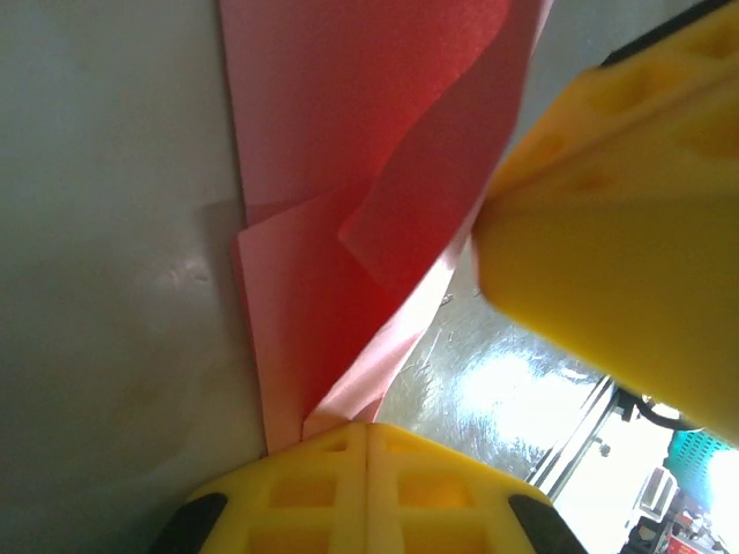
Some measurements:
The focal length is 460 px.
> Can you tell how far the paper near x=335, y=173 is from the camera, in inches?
2.6 in.
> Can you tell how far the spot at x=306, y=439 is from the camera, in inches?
3.2 in.
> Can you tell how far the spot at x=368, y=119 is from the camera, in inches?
2.6 in.
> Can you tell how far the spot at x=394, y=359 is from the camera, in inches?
3.3 in.
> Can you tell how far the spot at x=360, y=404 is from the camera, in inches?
3.4 in.
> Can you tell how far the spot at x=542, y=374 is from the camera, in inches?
6.7 in.
